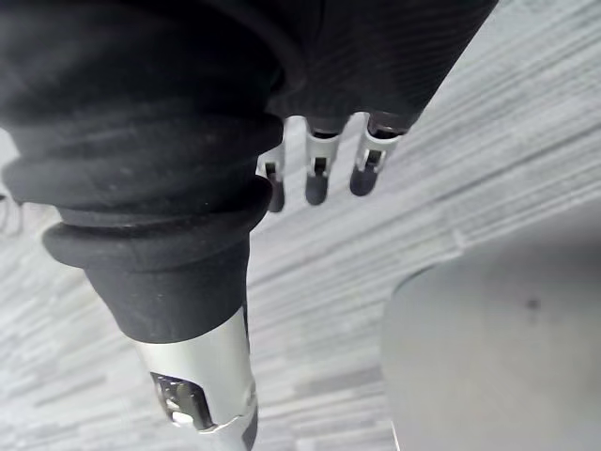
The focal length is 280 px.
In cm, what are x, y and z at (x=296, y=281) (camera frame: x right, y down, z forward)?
(0.9, 10.7, 67.8)

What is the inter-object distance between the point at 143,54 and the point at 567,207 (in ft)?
2.08

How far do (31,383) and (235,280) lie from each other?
1700mm

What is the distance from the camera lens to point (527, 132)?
1.630 ft

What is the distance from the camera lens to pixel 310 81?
7.4cm

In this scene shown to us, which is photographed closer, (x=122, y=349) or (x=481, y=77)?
(x=481, y=77)

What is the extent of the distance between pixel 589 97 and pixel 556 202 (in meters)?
0.18

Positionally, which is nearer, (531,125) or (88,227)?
(88,227)

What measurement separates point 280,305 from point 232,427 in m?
0.62

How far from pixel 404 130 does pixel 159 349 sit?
12.3cm

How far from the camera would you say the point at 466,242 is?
525mm

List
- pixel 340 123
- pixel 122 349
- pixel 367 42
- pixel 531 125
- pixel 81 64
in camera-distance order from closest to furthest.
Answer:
pixel 81 64
pixel 367 42
pixel 340 123
pixel 531 125
pixel 122 349

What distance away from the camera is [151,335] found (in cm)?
6.3

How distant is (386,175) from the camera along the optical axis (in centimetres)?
60.1

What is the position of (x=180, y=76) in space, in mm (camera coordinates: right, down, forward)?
(-17, -24, 44)

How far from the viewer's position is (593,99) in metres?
0.46

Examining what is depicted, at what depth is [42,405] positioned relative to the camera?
1.15 meters

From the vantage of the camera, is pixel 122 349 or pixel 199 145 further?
pixel 122 349

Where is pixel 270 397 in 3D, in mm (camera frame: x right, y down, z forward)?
(-52, 387, 683)

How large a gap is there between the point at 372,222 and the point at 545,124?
33.4 cm

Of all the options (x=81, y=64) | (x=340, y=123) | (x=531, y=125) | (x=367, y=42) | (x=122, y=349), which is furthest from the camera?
(x=122, y=349)

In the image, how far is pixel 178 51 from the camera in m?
0.04

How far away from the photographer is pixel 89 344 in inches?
40.65
